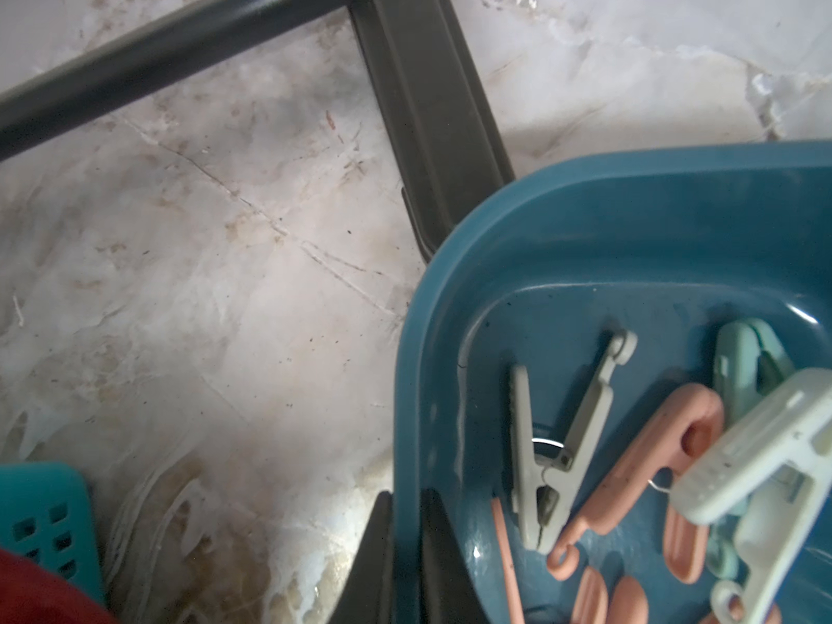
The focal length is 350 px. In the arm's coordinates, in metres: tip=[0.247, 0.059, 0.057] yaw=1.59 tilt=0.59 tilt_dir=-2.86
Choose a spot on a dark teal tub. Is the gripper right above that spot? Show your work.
Dark teal tub: pixel (666, 243)
Going straight down, the gripper lands at: (410, 509)
Error right in the image ≈ 0.077 m
Error up in the image ≈ 0.073 m
Image right, in the arm's axes = (cos(yaw), sin(yaw)) = (cos(1.59), sin(1.59)) = (-0.019, 1.000)
Image up, in the arm's axes = (-sin(yaw), cos(yaw)) = (-1.000, -0.019)
Move = error right * image right + error up * image up = 0.077 * (-0.019, 1.000) + 0.073 * (-1.000, -0.019) = (-0.074, 0.076) m
Target = tip + move = (0.247, 0.059) + (-0.074, 0.076) = (0.173, 0.135) m
Distance to move = sqrt((-0.074)^2 + 0.076^2) = 0.106 m
Lined up (within 0.02 m)? 0.106 >= 0.02, so no
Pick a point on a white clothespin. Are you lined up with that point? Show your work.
White clothespin: pixel (538, 471)
Going straight down, the gripper lands at: (410, 509)
Error right in the image ≈ 0.039 m
Error up in the image ≈ 0.002 m
Image right, in the arm's axes = (cos(yaw), sin(yaw)) = (cos(1.59), sin(1.59)) = (-0.019, 1.000)
Image up, in the arm's axes = (-sin(yaw), cos(yaw)) = (-1.000, -0.019)
Move = error right * image right + error up * image up = 0.039 * (-0.019, 1.000) + 0.002 * (-1.000, -0.019) = (-0.003, 0.039) m
Target = tip + move = (0.247, 0.059) + (-0.003, 0.039) = (0.244, 0.098) m
Distance to move = sqrt((-0.003)^2 + 0.039^2) = 0.039 m
Lined up (within 0.02 m)? 0.039 >= 0.02, so no
